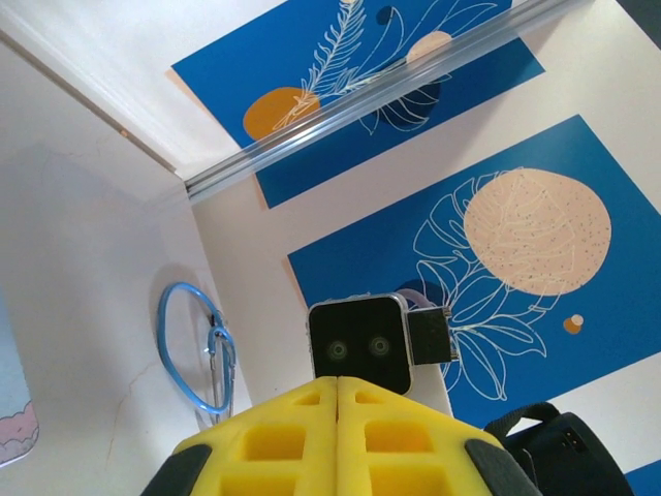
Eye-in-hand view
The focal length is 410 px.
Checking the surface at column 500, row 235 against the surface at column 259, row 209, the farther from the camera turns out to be the surface at column 259, row 209.
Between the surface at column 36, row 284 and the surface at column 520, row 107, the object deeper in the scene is the surface at column 520, row 107.
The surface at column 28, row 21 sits 50cm from the camera.
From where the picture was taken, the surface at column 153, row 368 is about 46cm away.
